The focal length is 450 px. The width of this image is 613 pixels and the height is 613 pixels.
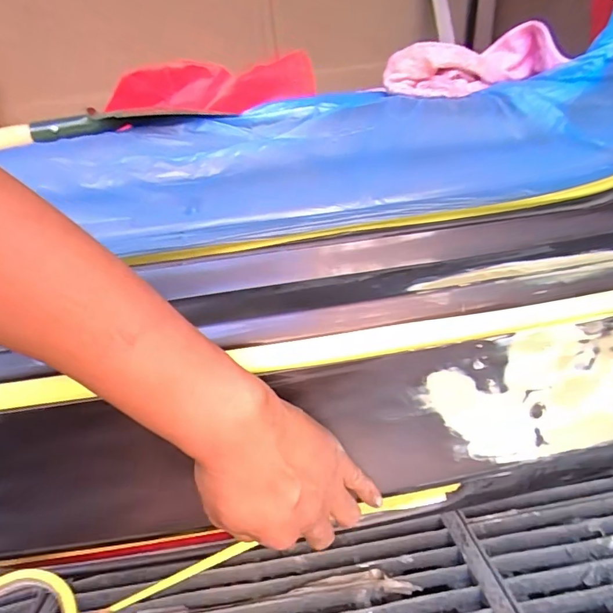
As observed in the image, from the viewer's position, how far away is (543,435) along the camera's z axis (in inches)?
16.44

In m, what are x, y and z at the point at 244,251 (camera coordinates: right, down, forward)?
(-0.060, -0.053, 0.432)

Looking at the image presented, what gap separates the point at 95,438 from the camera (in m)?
0.363

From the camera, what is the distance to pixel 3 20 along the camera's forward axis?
0.988 m

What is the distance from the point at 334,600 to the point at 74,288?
2.303 feet

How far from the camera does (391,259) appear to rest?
0.436 m

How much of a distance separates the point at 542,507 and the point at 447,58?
790mm

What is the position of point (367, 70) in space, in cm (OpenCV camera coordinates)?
(13.4, -52.2, 99.2)

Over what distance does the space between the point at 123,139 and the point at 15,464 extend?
411 millimetres

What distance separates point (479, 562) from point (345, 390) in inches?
22.36

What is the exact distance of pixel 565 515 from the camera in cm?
81.8

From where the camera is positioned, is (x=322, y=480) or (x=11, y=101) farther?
(x=11, y=101)

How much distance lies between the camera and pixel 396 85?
2.071 ft

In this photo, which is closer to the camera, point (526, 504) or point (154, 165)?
point (154, 165)

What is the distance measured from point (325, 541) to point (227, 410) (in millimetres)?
156

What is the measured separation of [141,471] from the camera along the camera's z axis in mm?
373

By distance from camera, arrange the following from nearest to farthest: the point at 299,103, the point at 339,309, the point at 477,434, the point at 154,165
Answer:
the point at 339,309 → the point at 477,434 → the point at 154,165 → the point at 299,103

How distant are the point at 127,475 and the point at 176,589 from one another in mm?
543

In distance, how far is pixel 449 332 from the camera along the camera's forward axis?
1.221 ft

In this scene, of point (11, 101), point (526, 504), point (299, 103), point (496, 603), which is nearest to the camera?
point (299, 103)

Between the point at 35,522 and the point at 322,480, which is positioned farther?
the point at 35,522

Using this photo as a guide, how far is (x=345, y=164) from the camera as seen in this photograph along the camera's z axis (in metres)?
0.532

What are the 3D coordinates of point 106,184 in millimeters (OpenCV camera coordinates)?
(-235, -144, 528)
